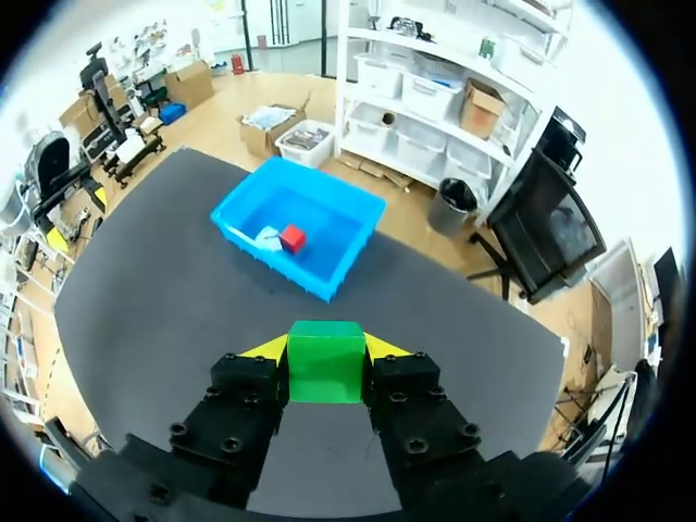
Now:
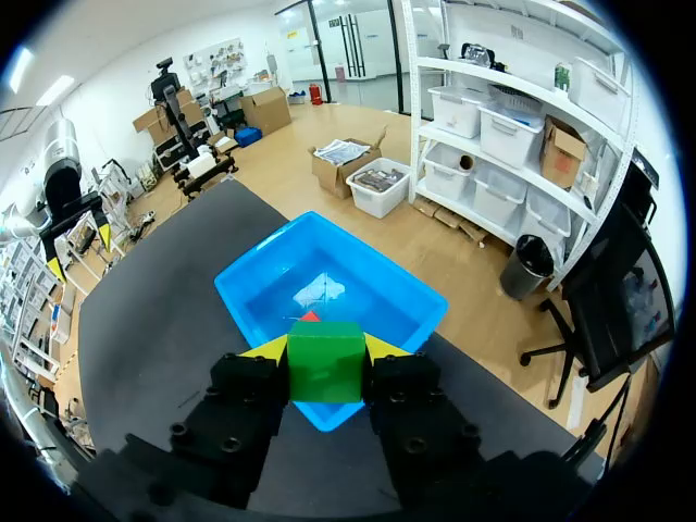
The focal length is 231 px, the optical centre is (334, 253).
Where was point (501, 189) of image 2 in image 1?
[423, 141]
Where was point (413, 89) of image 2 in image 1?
[340, 56]
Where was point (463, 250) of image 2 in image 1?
[390, 196]
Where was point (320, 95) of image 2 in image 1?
[242, 64]
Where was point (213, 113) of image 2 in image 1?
[137, 95]
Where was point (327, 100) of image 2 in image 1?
[249, 69]
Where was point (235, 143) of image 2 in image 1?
[160, 121]
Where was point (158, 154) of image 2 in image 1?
[85, 147]
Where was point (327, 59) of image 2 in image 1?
[251, 28]
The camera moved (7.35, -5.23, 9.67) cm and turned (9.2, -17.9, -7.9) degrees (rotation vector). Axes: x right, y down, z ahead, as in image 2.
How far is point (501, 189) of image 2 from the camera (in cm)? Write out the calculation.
Same point in image 1: (423, 141)
Lens distortion: too large to triangulate
Estimated depth ≈ 95.8 cm
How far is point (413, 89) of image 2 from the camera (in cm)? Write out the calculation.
Same point in image 1: (340, 56)
Lens distortion: too large to triangulate
Estimated depth ≈ 93.3 cm
